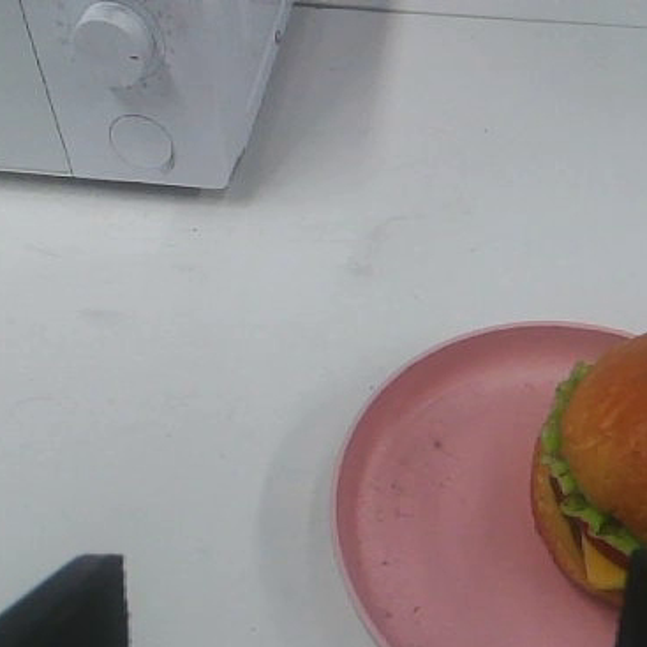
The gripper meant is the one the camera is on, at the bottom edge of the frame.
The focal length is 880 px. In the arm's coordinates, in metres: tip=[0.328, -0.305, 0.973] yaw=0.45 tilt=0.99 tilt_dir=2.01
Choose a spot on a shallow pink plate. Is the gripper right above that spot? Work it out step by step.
Shallow pink plate: at (445, 529)
Going straight down, the gripper lands: below the image
Gap right in the image ~ 0.042 m
Gap up in the image ~ 0.132 m
Image right, in the arm's axes = (cos(yaw), sin(yaw)) = (cos(0.45), sin(0.45)) = (0.900, 0.435)
Image up, in the arm's axes = (-sin(yaw), cos(yaw)) = (-0.435, 0.900)
Move = gap right * image right + gap up * image up = 0.042 * (0.900, 0.435) + 0.132 * (-0.435, 0.900) = (-0.020, 0.137) m
New position = tip + move = (0.328, -0.305) + (-0.020, 0.137) = (0.308, -0.168) m
Length of the move = sqrt((-0.020)**2 + 0.137**2) = 0.138 m
Lined up (within 0.02 m)? 0.138 >= 0.02, so no
